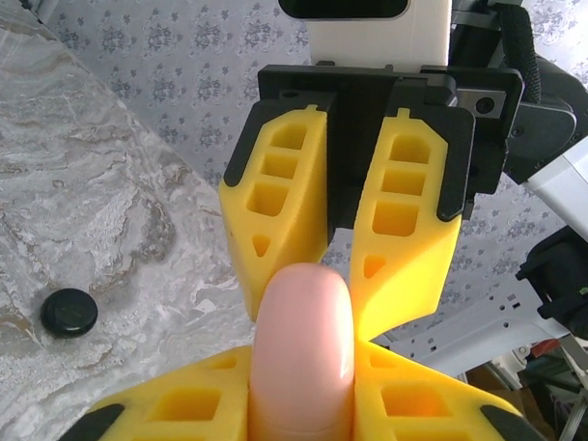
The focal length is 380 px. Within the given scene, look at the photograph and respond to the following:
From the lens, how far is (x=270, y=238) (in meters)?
0.098

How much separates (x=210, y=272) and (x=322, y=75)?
1.504 feet

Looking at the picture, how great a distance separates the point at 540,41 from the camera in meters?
0.571

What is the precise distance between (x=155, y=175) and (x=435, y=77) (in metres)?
0.532

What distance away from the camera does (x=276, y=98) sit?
0.143m

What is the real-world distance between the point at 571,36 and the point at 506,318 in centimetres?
45.4

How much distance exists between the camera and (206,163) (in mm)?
747

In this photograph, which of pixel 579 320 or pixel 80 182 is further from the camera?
pixel 80 182

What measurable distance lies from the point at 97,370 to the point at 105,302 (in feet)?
0.241

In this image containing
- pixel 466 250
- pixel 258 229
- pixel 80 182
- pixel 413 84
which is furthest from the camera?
pixel 466 250

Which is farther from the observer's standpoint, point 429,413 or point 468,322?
point 468,322

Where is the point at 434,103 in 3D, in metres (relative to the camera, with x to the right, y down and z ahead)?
(0.043, -0.036, 0.116)

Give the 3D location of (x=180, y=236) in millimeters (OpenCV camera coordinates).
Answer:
(-166, 24, 551)

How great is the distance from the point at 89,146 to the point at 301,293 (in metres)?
0.541

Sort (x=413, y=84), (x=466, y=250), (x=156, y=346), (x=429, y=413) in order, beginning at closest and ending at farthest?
(x=429, y=413), (x=413, y=84), (x=156, y=346), (x=466, y=250)

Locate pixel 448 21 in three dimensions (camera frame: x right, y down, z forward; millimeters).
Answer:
(54, -69, 131)

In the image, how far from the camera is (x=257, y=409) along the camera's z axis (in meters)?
0.065

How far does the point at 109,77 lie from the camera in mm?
697

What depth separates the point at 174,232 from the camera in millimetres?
546

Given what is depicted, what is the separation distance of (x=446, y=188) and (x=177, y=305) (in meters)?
0.435

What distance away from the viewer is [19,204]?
39.7 centimetres

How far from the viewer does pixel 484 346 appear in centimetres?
41.5
